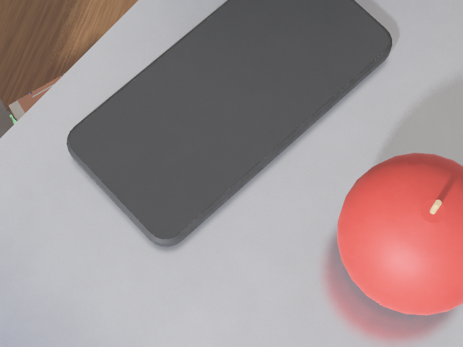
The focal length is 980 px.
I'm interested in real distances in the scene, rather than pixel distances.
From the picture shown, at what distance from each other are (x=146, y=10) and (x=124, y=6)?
74.4 cm

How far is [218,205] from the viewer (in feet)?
1.41

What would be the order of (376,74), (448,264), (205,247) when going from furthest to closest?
(376,74) > (205,247) > (448,264)

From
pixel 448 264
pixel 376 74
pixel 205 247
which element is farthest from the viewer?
pixel 376 74

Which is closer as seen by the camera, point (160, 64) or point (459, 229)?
point (459, 229)

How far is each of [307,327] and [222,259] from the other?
0.154ft

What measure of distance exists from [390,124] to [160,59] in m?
0.11

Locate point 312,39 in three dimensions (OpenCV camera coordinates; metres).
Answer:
(0.038, -0.062, 0.454)

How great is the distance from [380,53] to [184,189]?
112mm

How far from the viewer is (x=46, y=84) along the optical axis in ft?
3.53

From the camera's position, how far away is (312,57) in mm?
451

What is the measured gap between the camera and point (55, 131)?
44.7cm

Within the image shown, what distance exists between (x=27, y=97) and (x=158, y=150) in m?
0.67

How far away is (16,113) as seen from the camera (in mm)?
1065

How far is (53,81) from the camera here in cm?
107.8

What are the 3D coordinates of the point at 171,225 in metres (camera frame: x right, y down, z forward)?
(-0.026, 0.023, 0.423)

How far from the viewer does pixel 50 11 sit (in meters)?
1.19

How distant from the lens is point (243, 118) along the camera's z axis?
0.44 metres

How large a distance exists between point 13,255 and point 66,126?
64 mm

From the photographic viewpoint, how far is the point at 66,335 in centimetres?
41.5

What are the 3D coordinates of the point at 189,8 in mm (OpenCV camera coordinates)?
(-20, -79, 468)

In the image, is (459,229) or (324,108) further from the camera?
(324,108)
